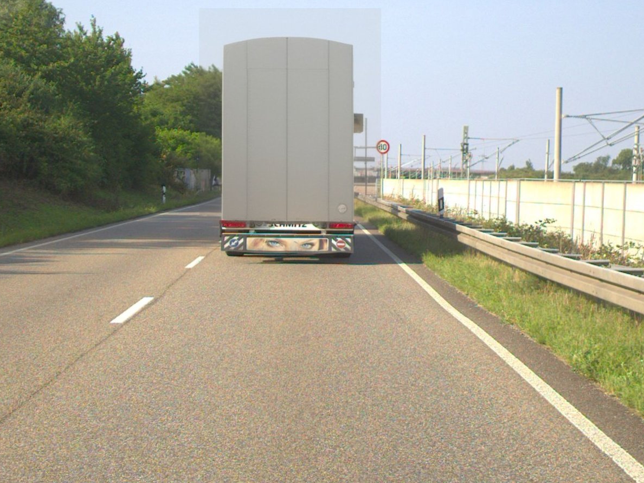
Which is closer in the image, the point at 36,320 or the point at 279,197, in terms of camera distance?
the point at 36,320

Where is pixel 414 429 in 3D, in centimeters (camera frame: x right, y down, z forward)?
(57, 115, 1149)

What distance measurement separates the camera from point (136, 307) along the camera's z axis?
71.6 ft

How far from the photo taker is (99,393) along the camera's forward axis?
13308mm

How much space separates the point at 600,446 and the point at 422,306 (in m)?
12.3

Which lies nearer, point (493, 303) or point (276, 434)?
point (276, 434)

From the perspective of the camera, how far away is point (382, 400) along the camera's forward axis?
513 inches

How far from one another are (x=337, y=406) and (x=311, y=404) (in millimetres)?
231

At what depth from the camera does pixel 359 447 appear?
1082 cm

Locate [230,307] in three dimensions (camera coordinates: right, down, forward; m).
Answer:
(-1.08, 0.78, 22.07)

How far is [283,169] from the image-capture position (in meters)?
31.9

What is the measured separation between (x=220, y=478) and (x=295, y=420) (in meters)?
2.34

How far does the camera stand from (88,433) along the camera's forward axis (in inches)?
446

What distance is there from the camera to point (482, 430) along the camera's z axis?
11575 millimetres

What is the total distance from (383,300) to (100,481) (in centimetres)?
1458

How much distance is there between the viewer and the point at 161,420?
11819 millimetres

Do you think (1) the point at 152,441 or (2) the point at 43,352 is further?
(2) the point at 43,352

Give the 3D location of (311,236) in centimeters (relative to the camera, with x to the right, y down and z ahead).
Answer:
(-20, -9, 3829)

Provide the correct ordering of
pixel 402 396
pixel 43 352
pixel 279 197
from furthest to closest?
1. pixel 279 197
2. pixel 43 352
3. pixel 402 396

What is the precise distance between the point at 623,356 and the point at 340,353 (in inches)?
107

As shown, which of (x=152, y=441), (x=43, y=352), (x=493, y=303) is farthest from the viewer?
(x=493, y=303)

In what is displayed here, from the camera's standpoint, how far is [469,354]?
53.7 ft

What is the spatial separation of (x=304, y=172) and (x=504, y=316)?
11103mm
